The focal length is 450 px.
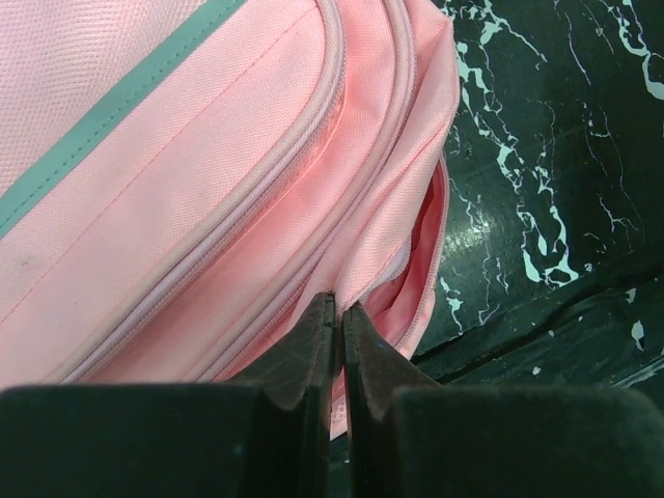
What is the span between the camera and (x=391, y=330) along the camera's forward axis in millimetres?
185

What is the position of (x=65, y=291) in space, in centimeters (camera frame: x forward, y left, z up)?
(15.4, 9.1, -1.4)

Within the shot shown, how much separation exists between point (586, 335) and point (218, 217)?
0.307 meters

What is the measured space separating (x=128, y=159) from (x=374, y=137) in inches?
3.31

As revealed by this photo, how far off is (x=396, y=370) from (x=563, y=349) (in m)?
0.304

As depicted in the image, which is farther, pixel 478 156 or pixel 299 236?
pixel 478 156

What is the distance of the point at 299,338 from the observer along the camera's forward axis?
0.103 meters

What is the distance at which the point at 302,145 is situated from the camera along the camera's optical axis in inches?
5.97

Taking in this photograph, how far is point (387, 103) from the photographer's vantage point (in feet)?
0.487

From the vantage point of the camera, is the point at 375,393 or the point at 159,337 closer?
the point at 375,393

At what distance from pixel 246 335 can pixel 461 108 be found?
0.231 metres

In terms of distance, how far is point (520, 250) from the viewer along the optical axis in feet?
1.050

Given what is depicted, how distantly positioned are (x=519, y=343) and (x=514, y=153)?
0.140 meters

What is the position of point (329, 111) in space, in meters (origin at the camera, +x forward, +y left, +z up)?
(0.153, 0.001, 0.047)

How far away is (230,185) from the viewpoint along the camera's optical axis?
0.498 feet

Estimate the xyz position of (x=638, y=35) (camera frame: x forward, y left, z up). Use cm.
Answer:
(32.4, -22.8, 15.8)

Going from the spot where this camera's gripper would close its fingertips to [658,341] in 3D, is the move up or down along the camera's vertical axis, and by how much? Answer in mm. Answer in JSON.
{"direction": "down", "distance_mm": 55}

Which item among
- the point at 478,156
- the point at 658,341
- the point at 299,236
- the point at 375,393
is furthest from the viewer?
the point at 658,341

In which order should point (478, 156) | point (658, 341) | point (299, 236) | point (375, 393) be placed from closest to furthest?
point (375, 393) < point (299, 236) < point (478, 156) < point (658, 341)

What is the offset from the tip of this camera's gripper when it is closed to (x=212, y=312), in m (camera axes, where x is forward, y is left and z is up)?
(0.007, 0.043, -0.003)

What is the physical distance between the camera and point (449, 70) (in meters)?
0.150

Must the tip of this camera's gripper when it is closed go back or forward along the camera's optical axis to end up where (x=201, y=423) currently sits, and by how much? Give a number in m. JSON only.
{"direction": "back", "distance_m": 0.117}

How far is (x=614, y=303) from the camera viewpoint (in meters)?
0.338

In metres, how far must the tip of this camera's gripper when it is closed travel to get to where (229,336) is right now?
0.038

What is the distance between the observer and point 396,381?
3.10 inches

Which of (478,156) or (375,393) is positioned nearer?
(375,393)

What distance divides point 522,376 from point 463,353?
0.052 metres
